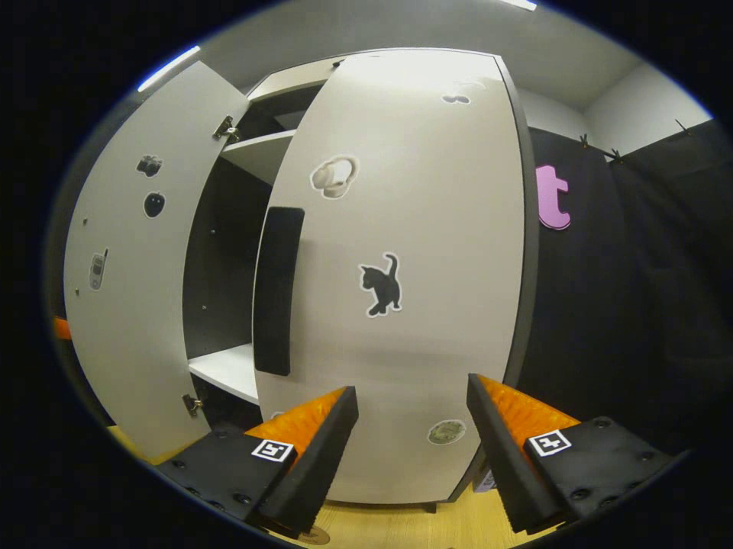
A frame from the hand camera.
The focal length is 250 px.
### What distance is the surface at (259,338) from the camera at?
175 mm

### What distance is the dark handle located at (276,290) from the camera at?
174 mm

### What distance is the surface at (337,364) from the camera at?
198 mm

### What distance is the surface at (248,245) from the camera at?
518 mm

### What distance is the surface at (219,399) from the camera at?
398 mm

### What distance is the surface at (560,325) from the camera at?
586 mm

